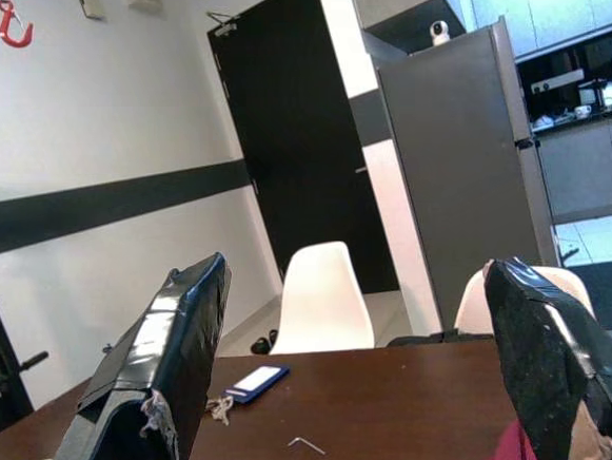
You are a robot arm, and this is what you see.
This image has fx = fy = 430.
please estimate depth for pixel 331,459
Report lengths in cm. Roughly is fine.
47 cm.

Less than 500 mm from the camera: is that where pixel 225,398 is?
No.

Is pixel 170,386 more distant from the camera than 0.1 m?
No.

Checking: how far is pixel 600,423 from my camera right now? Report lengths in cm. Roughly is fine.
6 cm.

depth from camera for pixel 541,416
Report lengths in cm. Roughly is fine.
8 cm.

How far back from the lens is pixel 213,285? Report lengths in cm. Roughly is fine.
9 cm.

